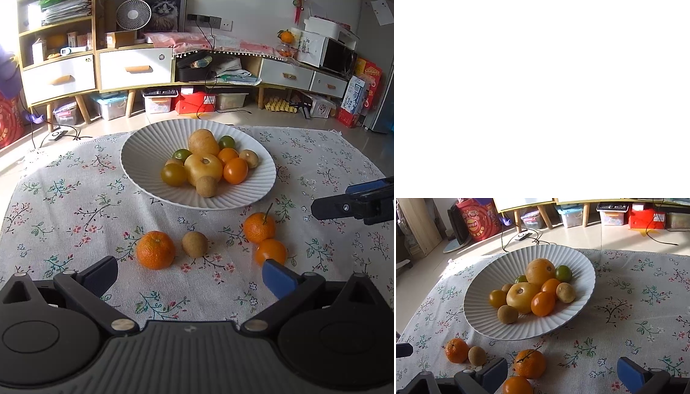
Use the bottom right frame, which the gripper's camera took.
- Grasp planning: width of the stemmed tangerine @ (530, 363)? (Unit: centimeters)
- 3.7cm.
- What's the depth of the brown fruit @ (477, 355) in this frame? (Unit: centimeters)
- 23.7cm.
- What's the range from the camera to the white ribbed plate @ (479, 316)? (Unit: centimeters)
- 26.8cm.
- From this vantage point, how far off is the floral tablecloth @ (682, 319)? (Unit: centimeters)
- 24.0cm.
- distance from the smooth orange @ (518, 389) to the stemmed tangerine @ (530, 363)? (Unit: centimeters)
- 3.3cm.
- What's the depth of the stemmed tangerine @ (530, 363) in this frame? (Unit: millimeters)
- 213mm.
